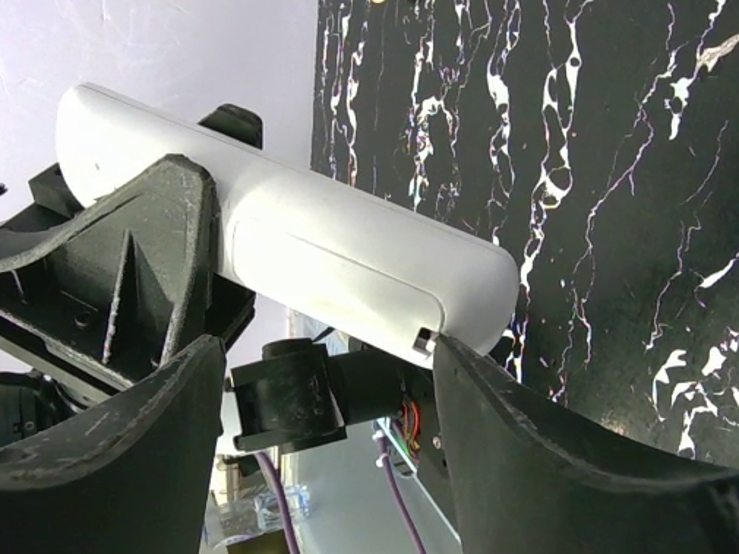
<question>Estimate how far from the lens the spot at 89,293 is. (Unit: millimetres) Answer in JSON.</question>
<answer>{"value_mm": 186}</answer>
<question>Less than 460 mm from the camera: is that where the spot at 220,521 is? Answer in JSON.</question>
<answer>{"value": false}</answer>
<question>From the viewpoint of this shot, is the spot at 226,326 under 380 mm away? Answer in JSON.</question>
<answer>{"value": true}</answer>
